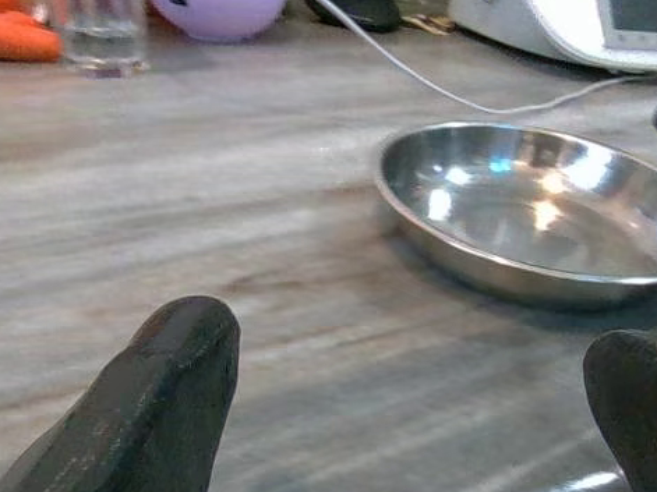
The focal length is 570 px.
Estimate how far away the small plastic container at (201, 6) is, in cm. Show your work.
Actual size ≈ 11.0 cm
Edge pixels: (155, 6), (282, 6)
Size in the image = 282 − 155 = 127 px
Depth = focal length × actual size / size in the image = 570 × 11.0 / 127 = 49.4 cm
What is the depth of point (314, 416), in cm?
16.2
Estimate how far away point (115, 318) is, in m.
0.19
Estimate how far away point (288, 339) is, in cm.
18.6
